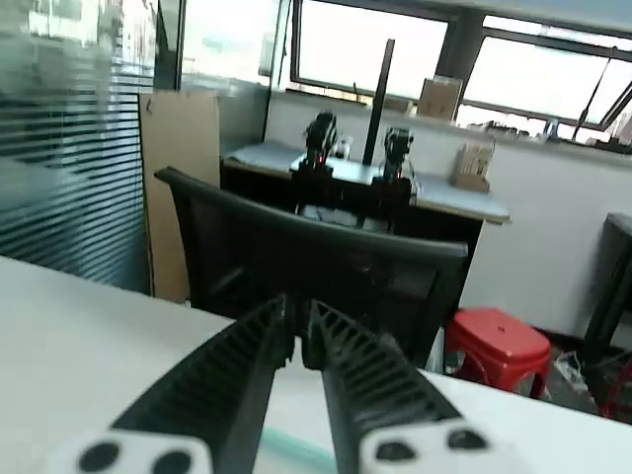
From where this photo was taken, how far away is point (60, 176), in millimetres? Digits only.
1046
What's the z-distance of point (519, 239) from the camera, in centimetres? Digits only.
222.1
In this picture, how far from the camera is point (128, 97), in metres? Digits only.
1.206
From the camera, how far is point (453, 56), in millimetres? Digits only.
2047
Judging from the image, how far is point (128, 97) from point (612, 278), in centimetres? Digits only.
223.2
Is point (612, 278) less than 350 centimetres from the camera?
yes
